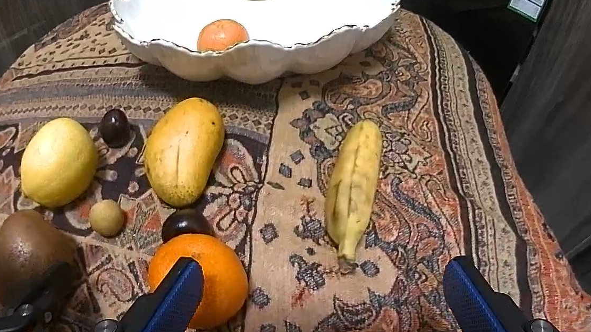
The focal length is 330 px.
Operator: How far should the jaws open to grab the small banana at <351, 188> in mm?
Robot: 26
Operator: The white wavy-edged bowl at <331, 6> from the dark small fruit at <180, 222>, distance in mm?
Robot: 290
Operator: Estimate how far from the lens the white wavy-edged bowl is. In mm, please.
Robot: 340
